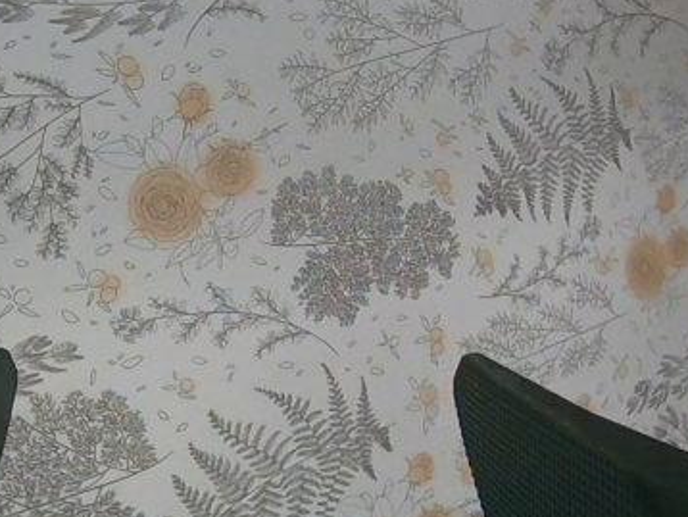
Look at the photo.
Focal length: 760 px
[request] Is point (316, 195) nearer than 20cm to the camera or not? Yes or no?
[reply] no
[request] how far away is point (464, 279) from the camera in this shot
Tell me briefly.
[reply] The camera's distance to point (464, 279) comes out to 48.2cm.
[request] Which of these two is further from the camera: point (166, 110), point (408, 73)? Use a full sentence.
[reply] Of point (166, 110) and point (408, 73), the one sitting further away is point (408, 73).
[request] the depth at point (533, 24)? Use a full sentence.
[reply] From where the picture was taken, point (533, 24) is about 52.1cm away.
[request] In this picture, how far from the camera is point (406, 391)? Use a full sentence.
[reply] From where the picture was taken, point (406, 391) is about 45.6cm away.
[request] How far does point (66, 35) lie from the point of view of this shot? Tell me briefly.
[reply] The range from the camera to point (66, 35) is 35.1cm.
